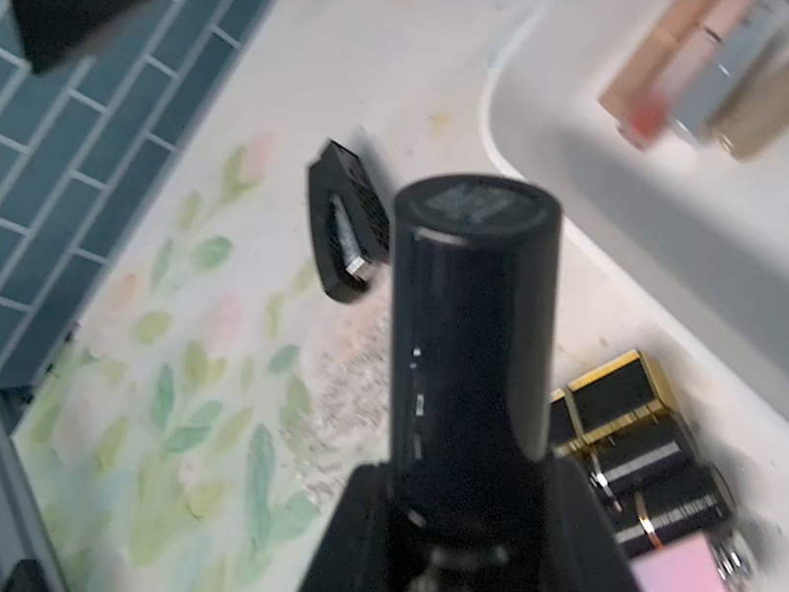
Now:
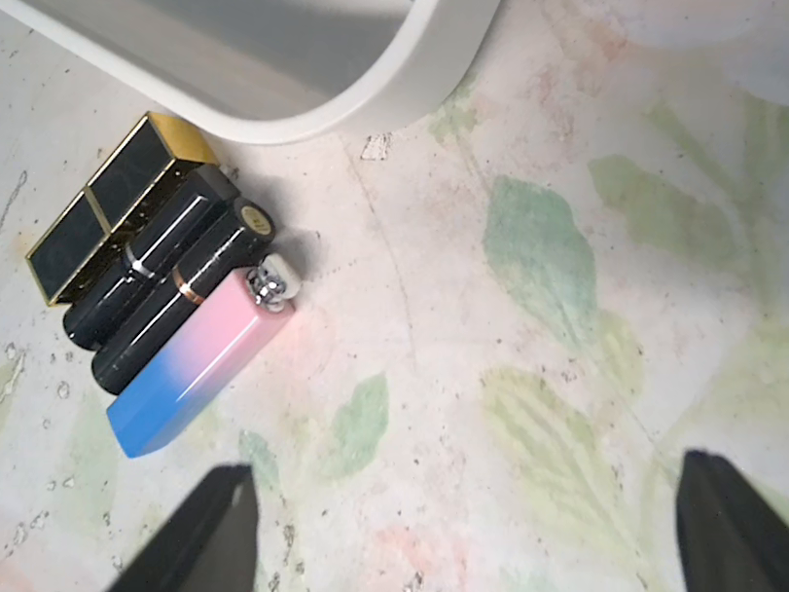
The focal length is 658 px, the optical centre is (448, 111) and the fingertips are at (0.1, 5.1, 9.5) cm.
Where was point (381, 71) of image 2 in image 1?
out of view
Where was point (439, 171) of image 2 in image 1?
out of view
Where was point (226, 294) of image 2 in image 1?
[692, 553]
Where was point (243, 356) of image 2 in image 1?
out of view
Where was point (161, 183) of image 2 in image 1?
[642, 419]
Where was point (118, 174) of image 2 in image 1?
[600, 392]
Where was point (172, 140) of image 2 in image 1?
[654, 381]
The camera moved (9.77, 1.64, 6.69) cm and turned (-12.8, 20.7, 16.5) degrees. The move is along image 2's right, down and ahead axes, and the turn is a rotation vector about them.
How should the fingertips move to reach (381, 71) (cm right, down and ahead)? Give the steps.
In image 1: out of view, so can't triangulate
Estimated depth ≈ 15.6 cm
Right of the camera = (x - centre x) × depth / focal length = (381 - 448) × 15.6 / 658 = -1.6 cm
Down from the camera = (y - centre y) × depth / focal length = (71 - 111) × 15.6 / 658 = -0.9 cm
From the fingertips = (right, down, depth) - fingertips = (-1.6, -0.9, 15.6) - (0.1, 5.1, 9.5) = (-1.7, -6.0, 6.1) cm
Would closing now pinch that exact spot? no
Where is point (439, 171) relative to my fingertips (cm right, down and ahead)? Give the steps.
In image 1: out of view, so can't triangulate
Estimated depth ≈ 21.8 cm
Right of the camera = (x - centre x) × depth / focal length = (439 - 448) × 21.8 / 658 = -0.3 cm
Down from the camera = (y - centre y) × depth / focal length = (171 - 111) × 21.8 / 658 = 2.0 cm
From the fingertips = (right, down, depth) - fingertips = (-0.3, 2.0, 21.8) - (0.1, 5.1, 9.5) = (-0.4, -3.1, 12.3) cm
Would closing now pinch that exact spot? no
